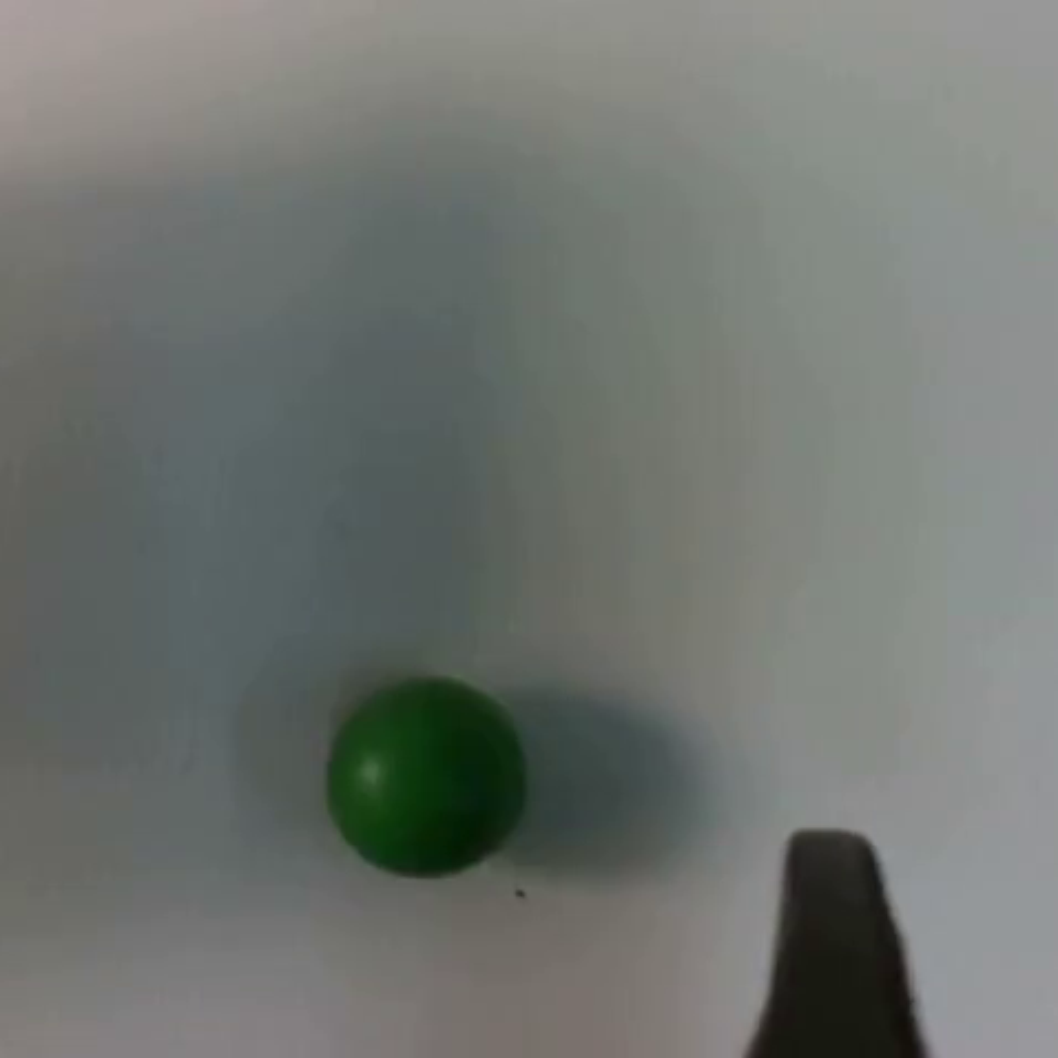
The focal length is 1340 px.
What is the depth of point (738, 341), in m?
0.330
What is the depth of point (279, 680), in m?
0.327
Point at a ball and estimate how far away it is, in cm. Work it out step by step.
Location: (426, 775)
Edge pixels: (326, 778), (527, 778)
Size in pixels = 527 - 326 = 201 px
True size ≈ 4.3 cm
Depth = focal length · true size / size in pixels = 1340 · 4.3 / 201 = 28.7 cm
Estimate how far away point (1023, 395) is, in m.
0.325
